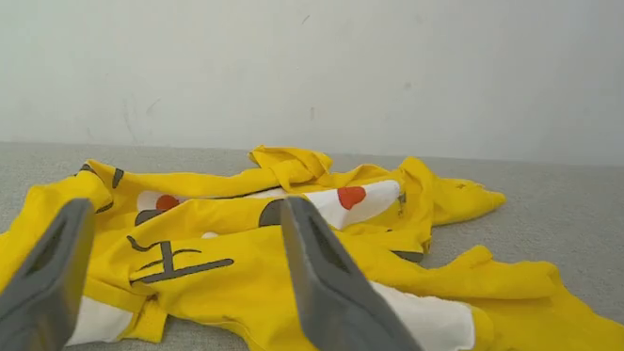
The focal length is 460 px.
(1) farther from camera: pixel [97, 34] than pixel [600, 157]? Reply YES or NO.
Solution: NO
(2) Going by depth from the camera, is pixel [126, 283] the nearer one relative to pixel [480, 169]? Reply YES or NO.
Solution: YES
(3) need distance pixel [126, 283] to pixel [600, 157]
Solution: Somewhere around 29.7 inches.
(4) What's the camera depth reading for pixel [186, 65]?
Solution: 23.1 inches, roughly.
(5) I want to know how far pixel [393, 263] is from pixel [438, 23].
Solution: My estimate is 16.8 inches.
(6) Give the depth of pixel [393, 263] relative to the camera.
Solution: The depth is 11.7 inches.
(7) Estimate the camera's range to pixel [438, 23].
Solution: Pixel [438, 23] sits about 24.7 inches away.
